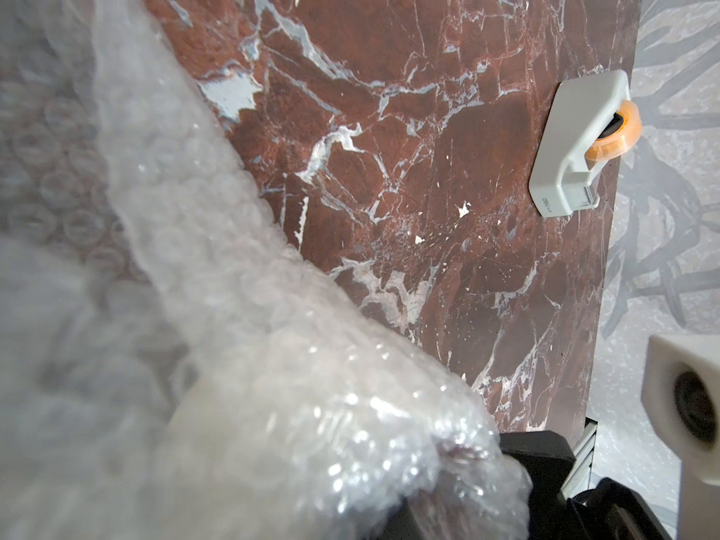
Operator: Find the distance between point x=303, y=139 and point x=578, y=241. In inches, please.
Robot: ~15.1 inches
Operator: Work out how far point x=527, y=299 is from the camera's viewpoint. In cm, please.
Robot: About 29.5 centimetres.
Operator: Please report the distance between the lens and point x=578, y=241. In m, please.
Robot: About 0.373 metres.
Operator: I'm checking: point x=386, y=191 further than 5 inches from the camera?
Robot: Yes.
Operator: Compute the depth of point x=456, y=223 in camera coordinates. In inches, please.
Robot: Estimated at 8.1 inches.
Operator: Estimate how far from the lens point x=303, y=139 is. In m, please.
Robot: Maybe 0.131 metres.
